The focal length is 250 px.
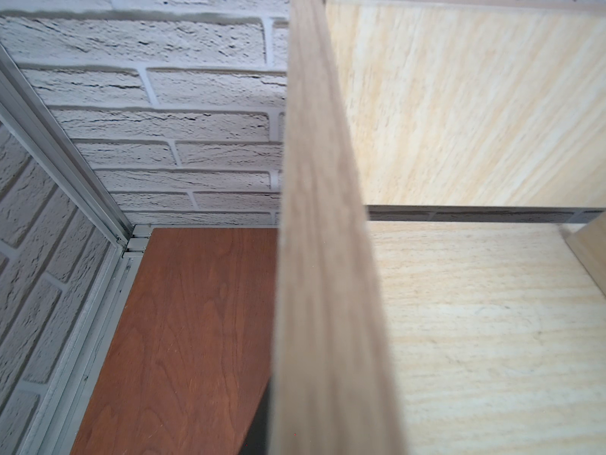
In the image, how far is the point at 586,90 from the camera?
9.7cm

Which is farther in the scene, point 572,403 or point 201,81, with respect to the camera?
point 201,81

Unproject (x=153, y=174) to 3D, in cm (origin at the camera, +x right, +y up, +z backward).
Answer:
(-24.1, 8.0, -41.3)

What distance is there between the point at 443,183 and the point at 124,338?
43.8 centimetres

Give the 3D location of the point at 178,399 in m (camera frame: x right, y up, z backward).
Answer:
(-0.160, -0.207, -0.326)

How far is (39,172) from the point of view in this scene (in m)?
0.346

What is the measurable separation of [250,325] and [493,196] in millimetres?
338

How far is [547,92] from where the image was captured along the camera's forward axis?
3.87 inches

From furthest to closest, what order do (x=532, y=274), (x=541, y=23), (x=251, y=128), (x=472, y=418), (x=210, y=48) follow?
(x=251, y=128) > (x=210, y=48) > (x=532, y=274) > (x=472, y=418) > (x=541, y=23)

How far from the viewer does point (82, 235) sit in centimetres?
42.0

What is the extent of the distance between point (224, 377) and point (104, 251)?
0.321 metres

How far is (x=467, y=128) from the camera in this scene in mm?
109

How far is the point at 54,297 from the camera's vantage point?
37.3 cm

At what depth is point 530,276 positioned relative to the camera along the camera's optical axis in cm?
13.2

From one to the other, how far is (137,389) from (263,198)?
312mm

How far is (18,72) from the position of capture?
292 millimetres

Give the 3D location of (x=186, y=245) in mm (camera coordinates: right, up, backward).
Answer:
(-206, -31, -452)

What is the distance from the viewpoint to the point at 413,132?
0.367 ft

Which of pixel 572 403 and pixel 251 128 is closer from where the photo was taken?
pixel 572 403

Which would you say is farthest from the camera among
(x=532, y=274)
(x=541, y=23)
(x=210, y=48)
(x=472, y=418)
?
(x=210, y=48)

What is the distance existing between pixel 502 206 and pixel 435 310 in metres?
0.079

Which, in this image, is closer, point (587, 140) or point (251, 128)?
point (587, 140)

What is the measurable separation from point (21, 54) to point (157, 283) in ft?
0.988
